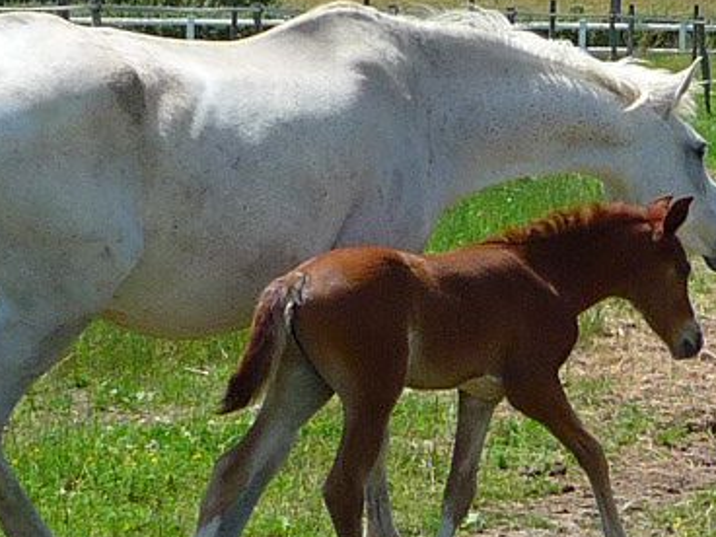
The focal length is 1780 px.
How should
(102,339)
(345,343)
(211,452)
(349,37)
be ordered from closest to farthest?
(345,343) < (349,37) < (211,452) < (102,339)

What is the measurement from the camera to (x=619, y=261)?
20.1 feet

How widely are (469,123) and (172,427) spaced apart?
221 centimetres

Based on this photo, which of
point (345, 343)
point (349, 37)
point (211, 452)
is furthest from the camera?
point (211, 452)

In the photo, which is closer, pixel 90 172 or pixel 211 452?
pixel 90 172

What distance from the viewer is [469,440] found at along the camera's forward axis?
598 centimetres

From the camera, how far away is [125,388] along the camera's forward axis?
8.91m

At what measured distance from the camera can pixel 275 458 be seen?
5.69 m

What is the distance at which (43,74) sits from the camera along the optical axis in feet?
17.9

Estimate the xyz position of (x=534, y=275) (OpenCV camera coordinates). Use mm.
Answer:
(578, 23, 5882)

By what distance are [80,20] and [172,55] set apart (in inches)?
789

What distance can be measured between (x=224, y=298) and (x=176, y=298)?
183 millimetres

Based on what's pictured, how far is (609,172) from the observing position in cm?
733

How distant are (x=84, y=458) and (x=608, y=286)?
2538mm

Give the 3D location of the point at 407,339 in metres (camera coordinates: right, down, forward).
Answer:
(0.15, 0.22, 5.44)

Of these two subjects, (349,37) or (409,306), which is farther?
(349,37)

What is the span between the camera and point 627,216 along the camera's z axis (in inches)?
244

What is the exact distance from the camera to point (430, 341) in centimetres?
553

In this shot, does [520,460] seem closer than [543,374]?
No

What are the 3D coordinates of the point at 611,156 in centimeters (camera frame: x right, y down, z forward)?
(103, -45, 730)

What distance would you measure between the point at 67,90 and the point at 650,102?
9.24 feet

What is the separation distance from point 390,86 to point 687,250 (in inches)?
67.0

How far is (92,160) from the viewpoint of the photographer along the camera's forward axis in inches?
216
